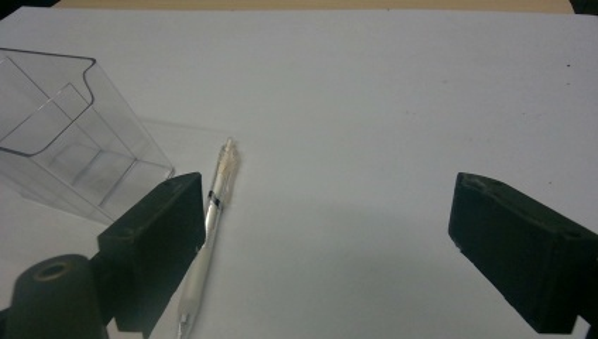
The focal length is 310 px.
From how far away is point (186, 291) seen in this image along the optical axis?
18.6 cm

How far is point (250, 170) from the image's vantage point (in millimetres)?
239

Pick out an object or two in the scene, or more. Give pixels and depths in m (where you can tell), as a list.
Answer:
- box (64, 151): 0.163 m
- pen (212, 233)

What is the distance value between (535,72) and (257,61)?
259mm

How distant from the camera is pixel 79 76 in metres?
0.188

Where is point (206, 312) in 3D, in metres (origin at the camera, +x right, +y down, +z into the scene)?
(-0.054, 0.084, 0.178)

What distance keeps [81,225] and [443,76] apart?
32.2cm

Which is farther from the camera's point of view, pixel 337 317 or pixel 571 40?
pixel 571 40

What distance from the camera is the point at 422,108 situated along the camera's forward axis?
0.827ft

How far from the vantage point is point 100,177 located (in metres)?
0.190

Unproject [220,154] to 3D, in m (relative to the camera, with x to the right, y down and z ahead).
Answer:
(-0.062, -0.011, 0.244)

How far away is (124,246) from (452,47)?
325mm

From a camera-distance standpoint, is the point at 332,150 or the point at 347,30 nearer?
the point at 332,150

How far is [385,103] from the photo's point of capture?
26.2 centimetres

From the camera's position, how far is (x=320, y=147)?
0.794 feet

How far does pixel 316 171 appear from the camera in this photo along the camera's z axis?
0.750ft

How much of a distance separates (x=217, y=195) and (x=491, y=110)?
0.220m

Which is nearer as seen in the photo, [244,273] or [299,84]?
[244,273]
